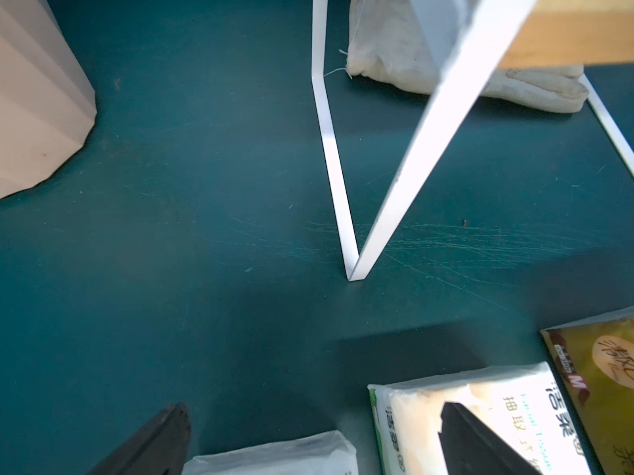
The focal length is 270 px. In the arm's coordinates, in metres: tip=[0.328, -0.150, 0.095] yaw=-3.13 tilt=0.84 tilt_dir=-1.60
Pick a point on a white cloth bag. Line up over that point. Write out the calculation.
White cloth bag: pixel (402, 57)
Where the gripper would land: (309, 382)
Offset right in the image ≈ 0.083 m
Offset up in the image ≈ 0.254 m
Image right, in the arm's axes = (cos(yaw), sin(yaw)) = (cos(-3.13), sin(-3.13)) = (-1.000, -0.012)
Image up, in the arm's axes = (-sin(yaw), cos(yaw)) = (0.012, -1.000)
Move = offset right × image right + offset up × image up = 0.083 × (-1.000, -0.012) + 0.254 × (0.012, -1.000) = (-0.080, -0.255) m
Target = tip + move = (0.328, -0.150) + (-0.080, -0.255) = (0.248, -0.405) m
Length of the move = √((-0.080)² + (-0.255)²) = 0.267 m
Lined up to begin with (within 0.02 m)? 0.267 ≥ 0.02, so no
